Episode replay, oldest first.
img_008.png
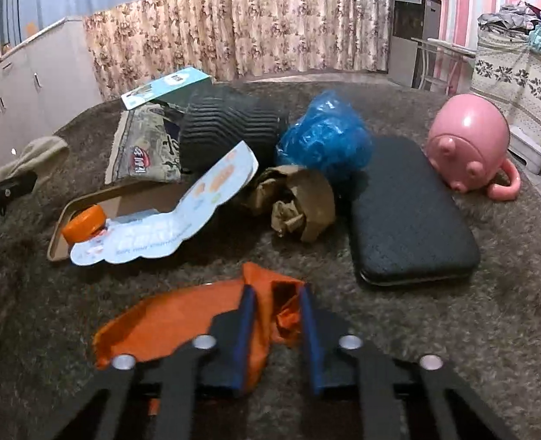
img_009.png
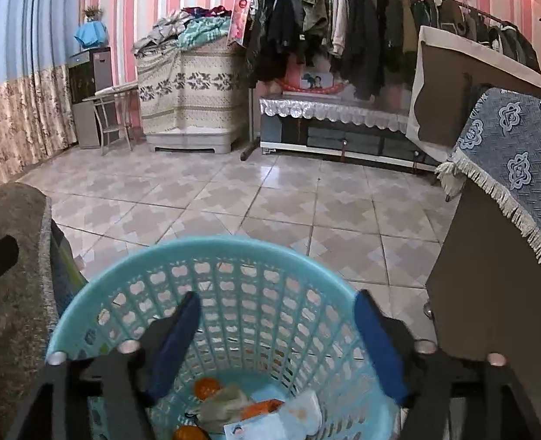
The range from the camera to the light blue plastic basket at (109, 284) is 8.0 inches.
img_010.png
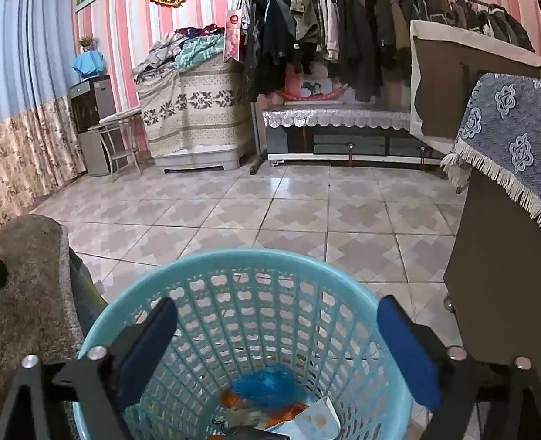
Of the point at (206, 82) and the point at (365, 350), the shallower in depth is the point at (365, 350).
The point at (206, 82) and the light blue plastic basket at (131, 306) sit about 68.2 inches from each other.
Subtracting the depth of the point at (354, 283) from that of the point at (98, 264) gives 34.7 inches.
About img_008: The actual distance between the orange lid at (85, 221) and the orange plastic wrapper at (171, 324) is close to 4.2 inches.
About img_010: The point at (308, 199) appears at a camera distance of 56.2 inches.
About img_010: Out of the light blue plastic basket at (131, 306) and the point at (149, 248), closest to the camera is the light blue plastic basket at (131, 306).
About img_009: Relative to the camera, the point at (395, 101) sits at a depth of 68.4 inches.
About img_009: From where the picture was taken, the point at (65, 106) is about 79.1 inches away.
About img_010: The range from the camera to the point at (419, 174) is 63.2 inches.
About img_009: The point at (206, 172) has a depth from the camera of 63.6 inches.
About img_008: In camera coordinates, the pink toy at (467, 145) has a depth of 6.4 inches.
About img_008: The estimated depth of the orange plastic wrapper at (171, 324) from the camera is 4.7 inches.
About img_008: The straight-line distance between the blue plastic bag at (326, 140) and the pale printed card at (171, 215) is 4.4 inches.
